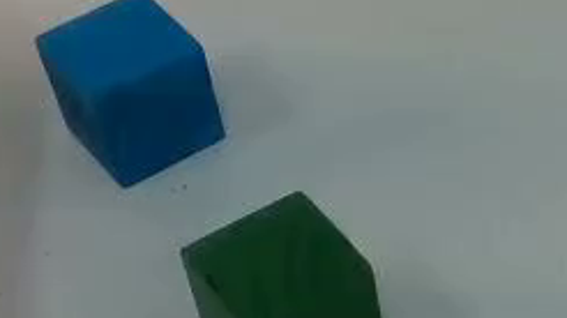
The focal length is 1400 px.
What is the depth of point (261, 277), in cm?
46.9
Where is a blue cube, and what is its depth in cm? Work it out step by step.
Location: (127, 72)
Edges: (96, 10), (172, 162)
Size in pixels = √((172 − 96)² + (162 − 10)²) = 170 px
Physical size ≈ 6.7 cm
Depth = focal length × physical size / size in pixels = 1400 × 6.7 / 170 = 55.2 cm
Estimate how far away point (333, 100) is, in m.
0.61
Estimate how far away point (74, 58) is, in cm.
55.0
